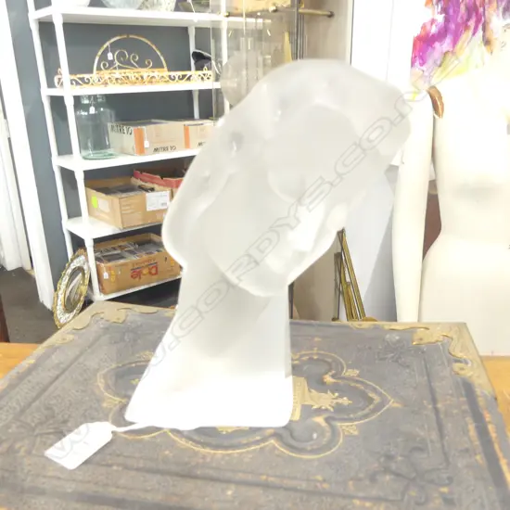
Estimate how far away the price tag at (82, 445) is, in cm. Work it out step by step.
Edges: (56, 463), (110, 423)
True span: about 4.2 cm
Span in pixels = sqrt((110 - 56)^2 + (463 - 423)^2) = 67 px
Focal length: about 590 px
Depth = focal length * true span / span in pixels = 590 * 4.2 / 67 = 37.0 cm
